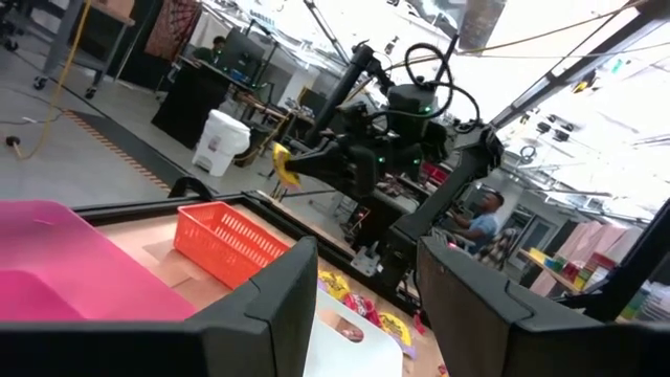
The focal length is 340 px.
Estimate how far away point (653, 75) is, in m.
3.010
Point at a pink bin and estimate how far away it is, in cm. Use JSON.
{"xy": [73, 279], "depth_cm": 29.8}
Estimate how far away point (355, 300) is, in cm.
56.6
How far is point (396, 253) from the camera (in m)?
0.712
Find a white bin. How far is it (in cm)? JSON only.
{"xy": [224, 139], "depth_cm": 365.8}
